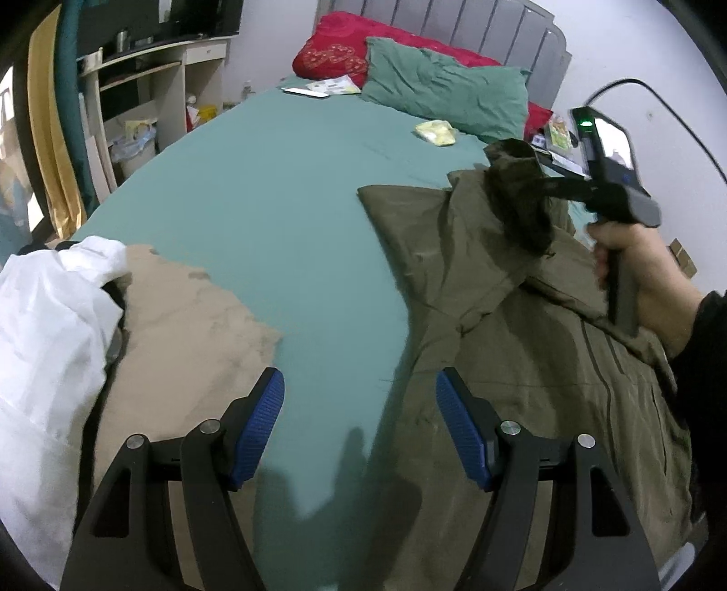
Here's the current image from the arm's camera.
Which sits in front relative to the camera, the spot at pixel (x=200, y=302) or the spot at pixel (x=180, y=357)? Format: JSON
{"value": "spot at pixel (x=180, y=357)"}

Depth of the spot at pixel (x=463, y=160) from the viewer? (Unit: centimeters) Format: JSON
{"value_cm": 60}

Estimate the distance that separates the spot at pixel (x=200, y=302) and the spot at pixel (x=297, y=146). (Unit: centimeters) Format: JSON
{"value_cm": 41}

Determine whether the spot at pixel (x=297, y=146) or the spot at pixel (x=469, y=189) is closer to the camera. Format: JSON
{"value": "spot at pixel (x=469, y=189)"}

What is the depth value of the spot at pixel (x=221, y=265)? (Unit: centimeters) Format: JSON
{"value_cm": 26}

